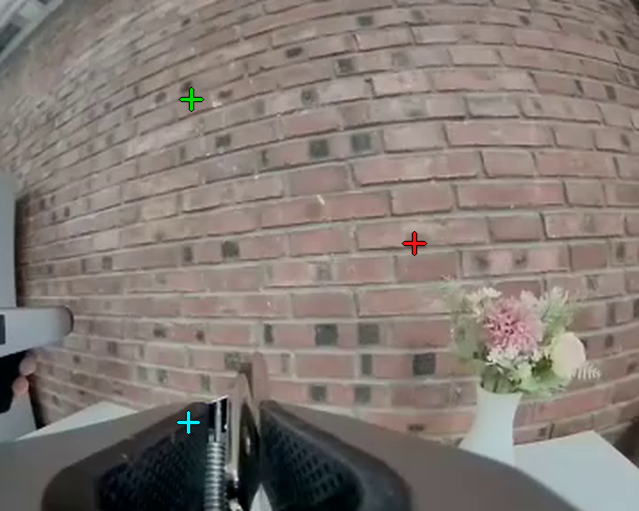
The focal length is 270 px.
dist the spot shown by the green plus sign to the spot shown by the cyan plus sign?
Approx. 71.1 centimetres.
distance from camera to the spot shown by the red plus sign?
Approx. 51.6 centimetres.
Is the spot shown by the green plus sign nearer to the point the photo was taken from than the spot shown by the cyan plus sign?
No.
